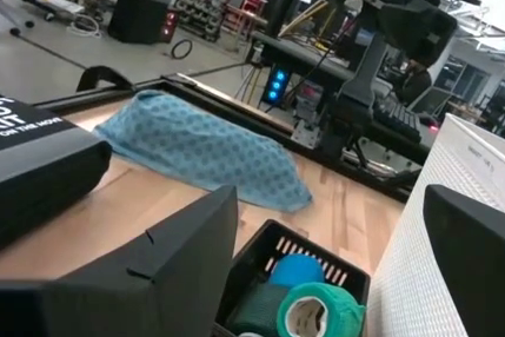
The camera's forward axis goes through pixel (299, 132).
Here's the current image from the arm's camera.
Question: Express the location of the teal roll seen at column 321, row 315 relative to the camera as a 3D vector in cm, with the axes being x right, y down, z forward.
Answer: [1.5, 12.7, 26.3]

